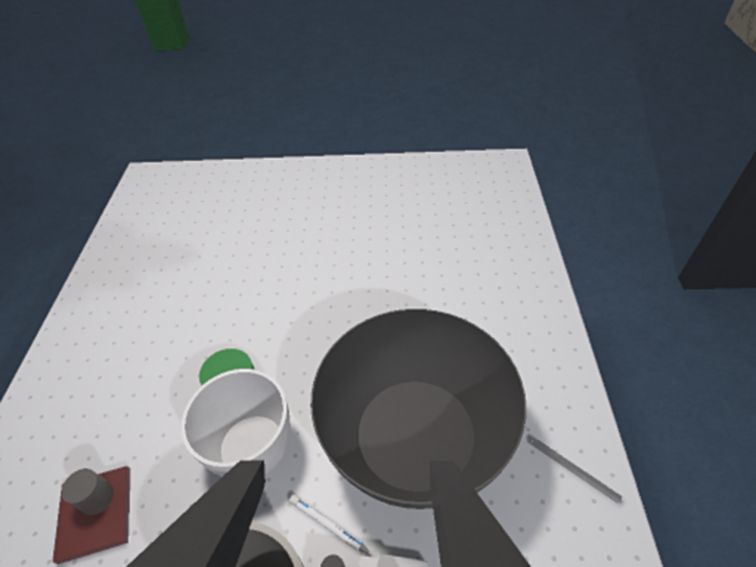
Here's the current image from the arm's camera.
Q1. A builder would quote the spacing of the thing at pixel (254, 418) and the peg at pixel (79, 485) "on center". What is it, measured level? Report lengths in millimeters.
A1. approx. 139 mm

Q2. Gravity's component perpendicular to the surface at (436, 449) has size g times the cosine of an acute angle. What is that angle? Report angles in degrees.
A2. approx. 0°

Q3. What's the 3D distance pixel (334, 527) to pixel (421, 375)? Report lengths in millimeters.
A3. approx. 164 mm

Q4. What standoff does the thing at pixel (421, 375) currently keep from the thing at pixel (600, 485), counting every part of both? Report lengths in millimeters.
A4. approx. 42 mm

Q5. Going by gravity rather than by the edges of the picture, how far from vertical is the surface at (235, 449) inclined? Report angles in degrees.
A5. approx. 90°

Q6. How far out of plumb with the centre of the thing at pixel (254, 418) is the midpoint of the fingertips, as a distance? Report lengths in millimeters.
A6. approx. 195 mm

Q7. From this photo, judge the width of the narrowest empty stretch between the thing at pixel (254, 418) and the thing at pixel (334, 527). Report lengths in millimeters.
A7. approx. 30 mm

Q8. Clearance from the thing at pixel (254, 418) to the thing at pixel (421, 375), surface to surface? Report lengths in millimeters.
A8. approx. 24 mm

